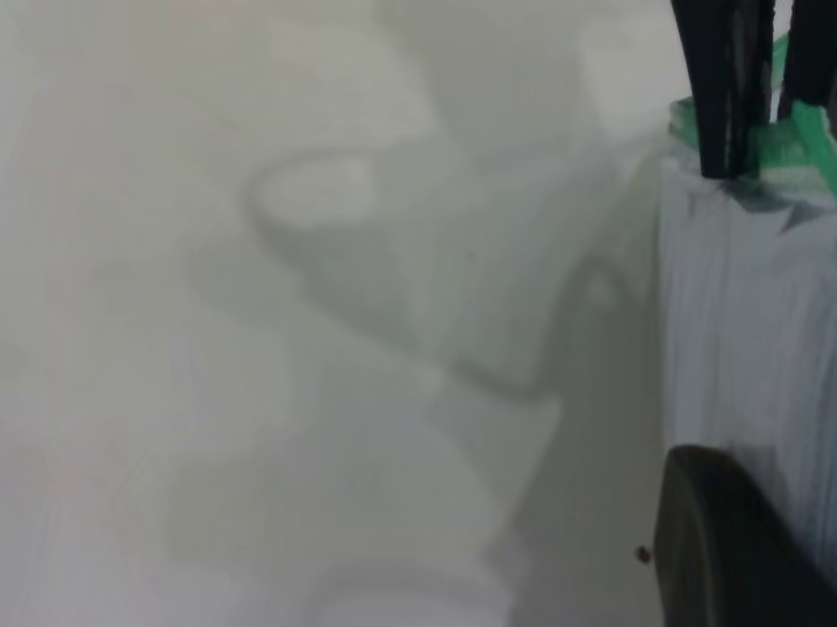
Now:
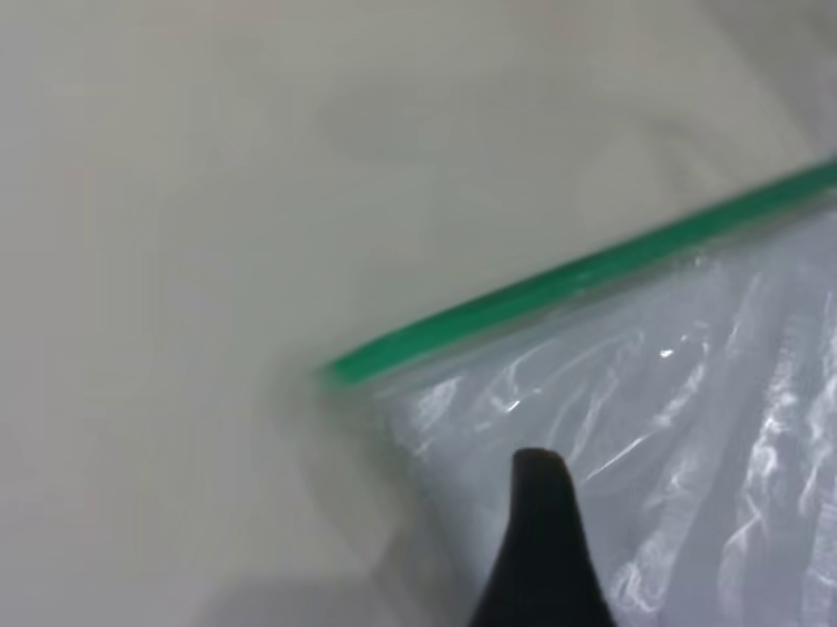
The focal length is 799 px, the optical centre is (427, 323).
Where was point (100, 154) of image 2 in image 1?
out of view
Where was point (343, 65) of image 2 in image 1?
out of view
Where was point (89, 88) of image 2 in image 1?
out of view
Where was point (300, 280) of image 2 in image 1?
out of view
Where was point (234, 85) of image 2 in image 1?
out of view
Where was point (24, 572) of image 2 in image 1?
out of view
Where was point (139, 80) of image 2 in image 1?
out of view
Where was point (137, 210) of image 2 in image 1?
out of view
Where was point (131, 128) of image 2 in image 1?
out of view
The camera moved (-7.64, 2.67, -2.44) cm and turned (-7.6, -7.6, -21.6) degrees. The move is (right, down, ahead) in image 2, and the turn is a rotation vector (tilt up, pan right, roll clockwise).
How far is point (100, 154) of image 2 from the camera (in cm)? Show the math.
Match in image 1: out of view, so can't triangulate
Depth: about 27.7 cm
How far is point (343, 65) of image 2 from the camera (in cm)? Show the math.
Match in image 1: out of view, so can't triangulate
Depth: about 29.4 cm
